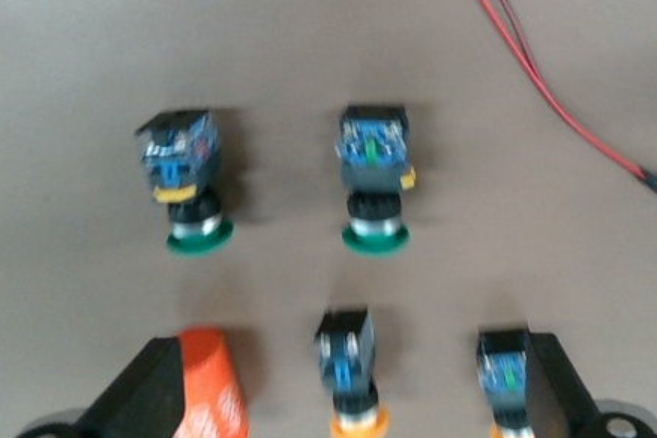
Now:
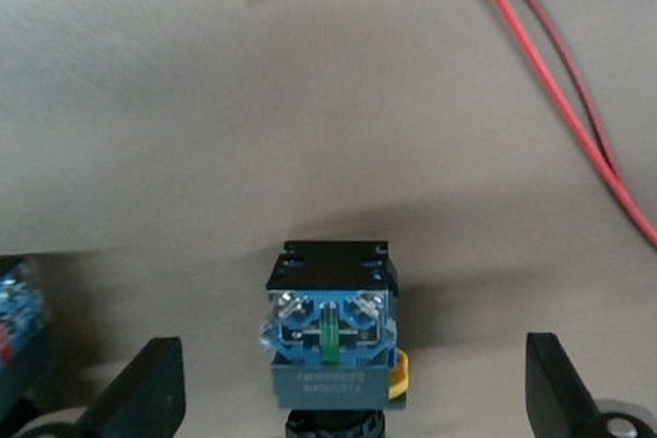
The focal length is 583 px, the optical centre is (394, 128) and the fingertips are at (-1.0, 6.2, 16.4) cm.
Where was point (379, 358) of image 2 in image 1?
[397, 165]
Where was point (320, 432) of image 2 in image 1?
[364, 201]
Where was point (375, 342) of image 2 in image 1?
[395, 155]
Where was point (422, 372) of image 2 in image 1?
[424, 185]
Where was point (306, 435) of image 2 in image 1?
[358, 205]
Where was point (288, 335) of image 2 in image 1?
[349, 149]
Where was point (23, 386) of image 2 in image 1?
[210, 176]
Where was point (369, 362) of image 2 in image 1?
[392, 166]
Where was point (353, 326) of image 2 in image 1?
[383, 146]
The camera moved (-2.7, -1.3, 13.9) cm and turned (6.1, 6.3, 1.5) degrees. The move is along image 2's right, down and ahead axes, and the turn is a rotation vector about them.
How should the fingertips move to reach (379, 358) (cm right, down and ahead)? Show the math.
Match in image 1: (397, 165)
Lens distortion: small
With the camera's turn undone = (397, 165) rotated by (-6.1, -6.3, -1.5) degrees = (334, 229)
Parallax in y = 229 - 358 = -129 px
Pixels from centre = 229 - 128 = 101 px
Depth = (focal length * move down - pixels from centre * move ahead) / parallax = (583 * (-1.3) - 101 * 13.9) / (-129) = (-757.9 - 1403.9) / (-129) = -2161.8 / (-129) = 16.8 cm
Right of the camera = (x - centre x) * depth / focal length = (379 - 394) * 16.8 / 583 = -0.4 cm
Down from the camera = (y - centre y) * depth / focal length = (358 - 128) * 16.8 / 583 = 6.6 cm
Offset = (right, down, depth) - fingertips = (-0.4, 6.6, 16.8) - (-1.0, 6.2, 16.4) = (0.6, 0.4, 0.4) cm
Is that point where the fingertips would close? yes
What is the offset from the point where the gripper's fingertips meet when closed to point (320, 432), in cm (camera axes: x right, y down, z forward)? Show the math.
Match in image 1: (364, 201)
Lens distortion: small
With the camera's turn undone = (364, 201) rotated by (-6.1, -6.3, -1.5) degrees = (301, 268)
Parallax in y = 268 - 432 = -164 px
Pixels from centre = 268 - 128 = 140 px
Depth = (focal length * move down - pixels from centre * move ahead) / parallax = (583 * (-1.3) - 140 * 13.9) / (-164) = (-757.9 - 1946) / (-164) = -2703.9 / (-164) = 16.5 cm
Right of the camera = (x - centre x) * depth / focal length = (320 - 394) * 16.5 / 583 = -2.1 cm
Down from the camera = (y - centre y) * depth / focal length = (432 - 128) * 16.5 / 583 = 8.6 cm
Offset = (right, down, depth) - fingertips = (-2.1, 8.6, 16.5) - (-1.0, 6.2, 16.4) = (-1.1, 2.4, 0.1) cm
Is that point where the fingertips would close? no
